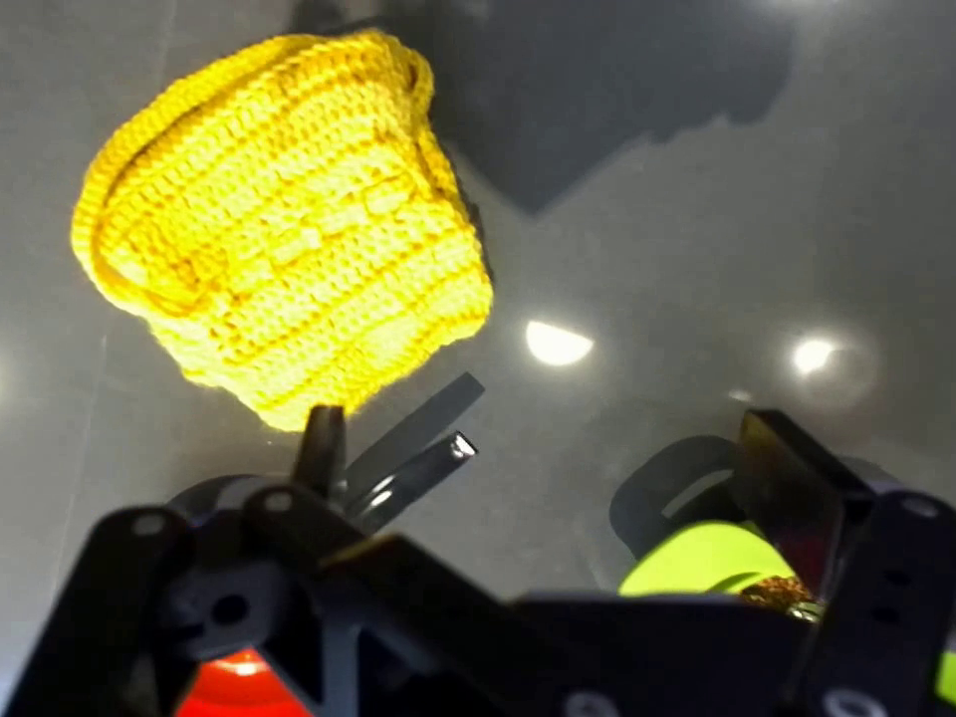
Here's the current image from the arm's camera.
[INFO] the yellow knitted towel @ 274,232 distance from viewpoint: 33.9 cm
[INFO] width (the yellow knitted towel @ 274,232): 15.9 cm
